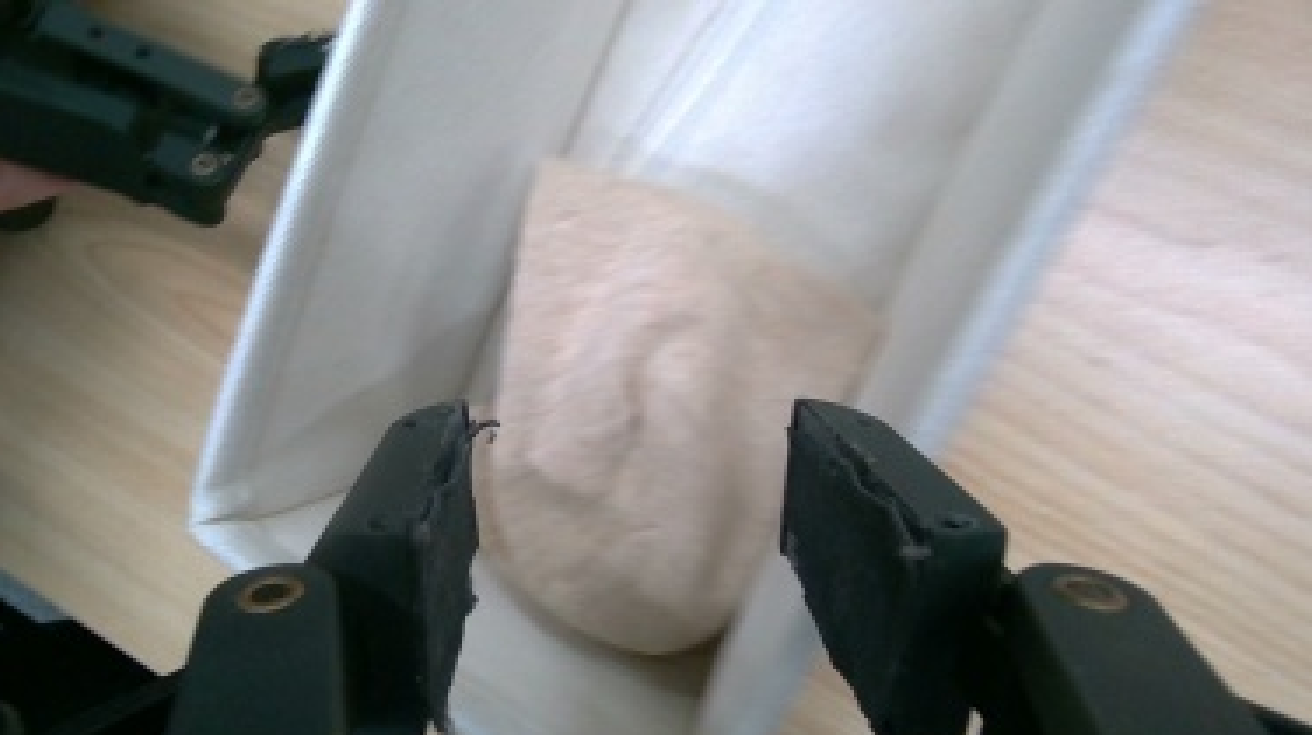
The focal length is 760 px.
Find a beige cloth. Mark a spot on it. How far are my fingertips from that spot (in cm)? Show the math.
Where the fingertips would meet: at (629, 463), depth ~ 11.2 cm
Beige cloth: at (669, 334), depth ~ 16.7 cm
Ahead = object depth - fingertip depth = 16.7 - 11.2 = 5.5 cm
Right of the fingertips ~ 1.3 cm
Down from the fingertips ~ -2.5 cm
Total distance = sqrt(ahead**2 + right**2 + down**2) = sqrt(5.5**2 + 1.3**2 + (-2.5)**2) = 6.2 cm
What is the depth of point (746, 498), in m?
0.166
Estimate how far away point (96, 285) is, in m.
0.258
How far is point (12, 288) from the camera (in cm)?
26.7
